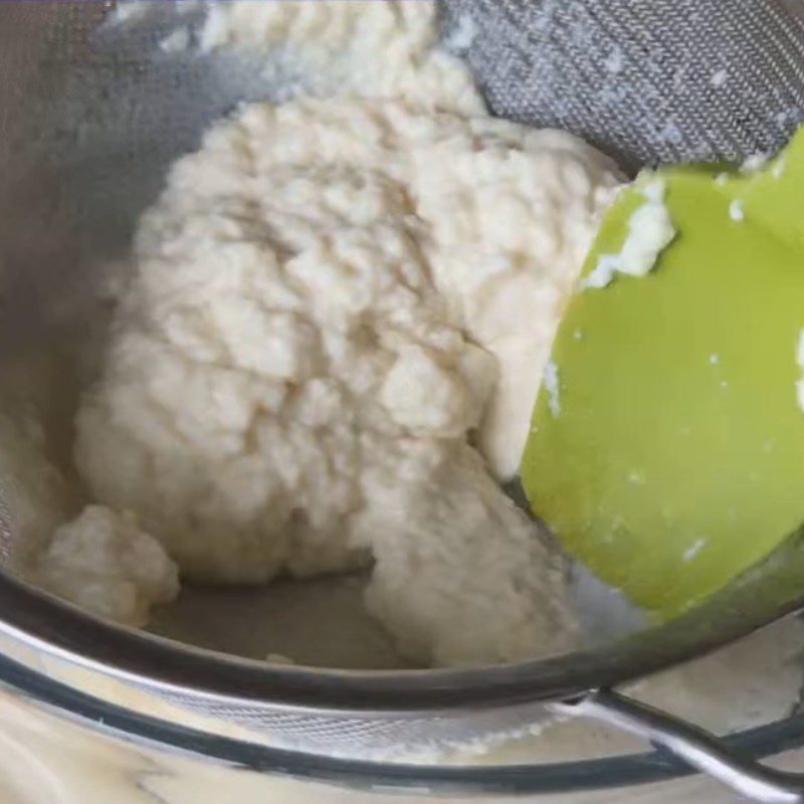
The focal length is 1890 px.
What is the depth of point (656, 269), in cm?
40.5
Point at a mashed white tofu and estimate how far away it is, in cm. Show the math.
Position in the image: (345, 360)
Endpoints: (333, 569), (365, 103)
Size in pixels = √((365 − 333)² + (569 − 103)²) = 467 px
True size ≈ 10.0 cm
Distance from the camera = focal length × true size / size in pixels = 1890 × 10.0 / 467 = 40.5 cm
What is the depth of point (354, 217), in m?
0.416
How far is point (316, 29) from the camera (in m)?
0.439
